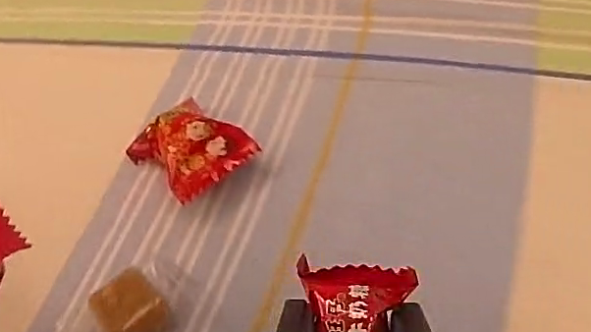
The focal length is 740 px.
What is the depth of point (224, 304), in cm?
22.2
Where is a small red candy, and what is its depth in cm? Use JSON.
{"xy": [196, 149], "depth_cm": 24.5}
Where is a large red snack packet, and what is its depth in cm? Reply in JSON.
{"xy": [349, 300], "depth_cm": 13.8}
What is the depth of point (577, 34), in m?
0.28
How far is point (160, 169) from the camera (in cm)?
26.3
